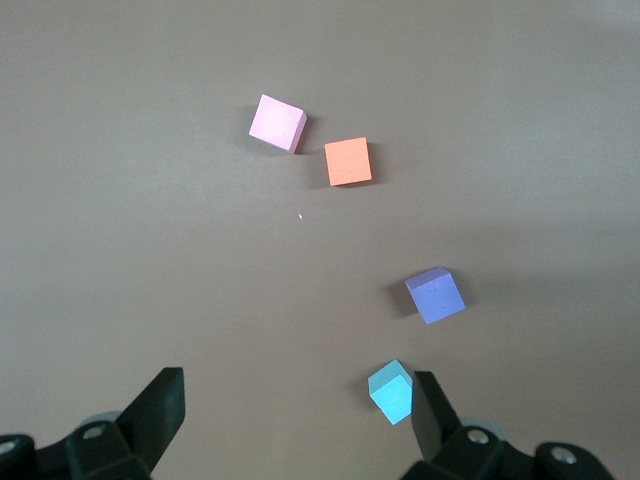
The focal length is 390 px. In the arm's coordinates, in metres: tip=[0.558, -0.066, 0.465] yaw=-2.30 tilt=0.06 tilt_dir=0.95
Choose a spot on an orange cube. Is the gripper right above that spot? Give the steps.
Orange cube: pixel (348, 162)
Where the gripper would land: (334, 255)
Error right in the image ≈ 0.023 m
Error up in the image ≈ 0.141 m
Image right, in the arm's axes = (cos(yaw), sin(yaw)) = (cos(-2.30), sin(-2.30)) = (-0.666, -0.746)
Image up, in the arm's axes = (-sin(yaw), cos(yaw)) = (0.746, -0.666)
Move = error right × image right + error up × image up = 0.023 × (-0.666, -0.746) + 0.141 × (0.746, -0.666) = (0.090, -0.111) m
New position = tip + move = (0.558, -0.066) + (0.090, -0.111) = (0.648, -0.177) m
Distance to move = √(0.090² + (-0.111)²) = 0.143 m
Lined up (within 0.02 m)? 0.143 ≥ 0.02, so no
